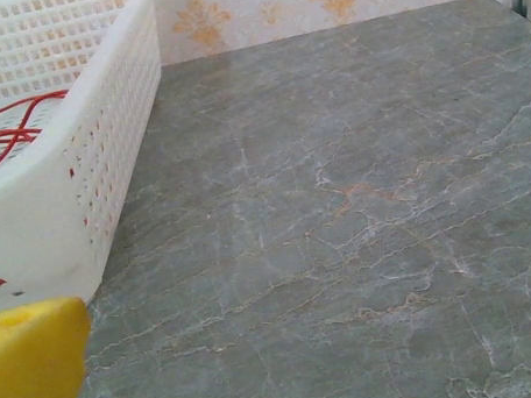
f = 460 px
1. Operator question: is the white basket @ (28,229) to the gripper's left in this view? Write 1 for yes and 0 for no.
1
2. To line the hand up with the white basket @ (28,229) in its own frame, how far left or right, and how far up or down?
11.6 cm left / 3.4 cm down.
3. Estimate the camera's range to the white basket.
~17.9 cm.
